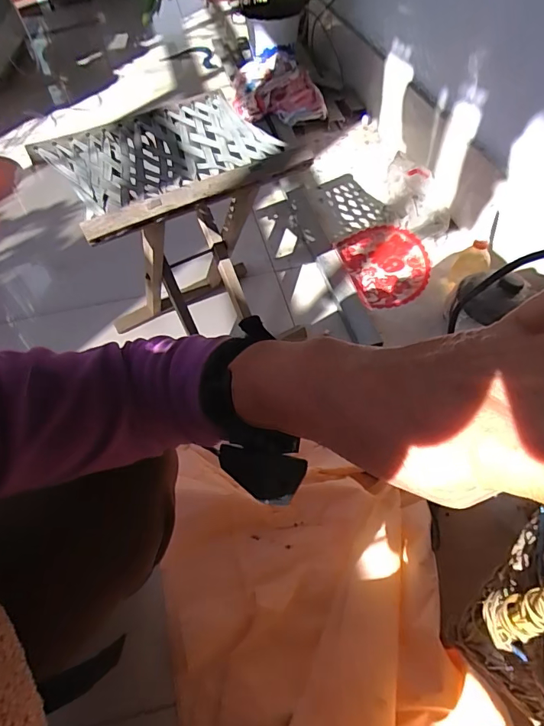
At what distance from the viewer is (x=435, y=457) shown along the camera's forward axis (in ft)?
0.56

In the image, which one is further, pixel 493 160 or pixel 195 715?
pixel 493 160

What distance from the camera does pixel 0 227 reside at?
4.531 ft

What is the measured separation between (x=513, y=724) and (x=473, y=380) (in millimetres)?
586

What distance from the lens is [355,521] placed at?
69.0 cm

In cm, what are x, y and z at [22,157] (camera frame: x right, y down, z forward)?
(-100.7, -82.8, 179.5)

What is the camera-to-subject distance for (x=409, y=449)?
0.578 ft

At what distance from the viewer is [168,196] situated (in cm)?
59.3

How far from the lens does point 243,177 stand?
62.7cm

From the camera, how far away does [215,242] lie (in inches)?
33.82

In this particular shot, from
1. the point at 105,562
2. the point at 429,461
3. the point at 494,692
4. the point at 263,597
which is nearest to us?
the point at 429,461

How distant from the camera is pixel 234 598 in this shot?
0.67 meters

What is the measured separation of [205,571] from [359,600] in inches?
9.29

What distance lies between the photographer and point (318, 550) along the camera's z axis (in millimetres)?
686

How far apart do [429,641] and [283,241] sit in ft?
3.19

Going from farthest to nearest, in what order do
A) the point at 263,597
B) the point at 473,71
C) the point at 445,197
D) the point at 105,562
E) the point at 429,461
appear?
the point at 445,197 → the point at 473,71 → the point at 263,597 → the point at 105,562 → the point at 429,461

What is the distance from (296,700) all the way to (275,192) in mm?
1261

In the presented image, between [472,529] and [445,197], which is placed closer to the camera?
[472,529]

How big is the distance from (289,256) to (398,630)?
2.954 ft

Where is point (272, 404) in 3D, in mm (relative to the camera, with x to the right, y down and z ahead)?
(0, 21, 226)

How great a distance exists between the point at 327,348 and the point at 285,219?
115.4cm

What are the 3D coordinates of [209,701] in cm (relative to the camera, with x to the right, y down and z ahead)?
(-8.3, 45.2, 59.5)

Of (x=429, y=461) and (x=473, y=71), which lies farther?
(x=473, y=71)
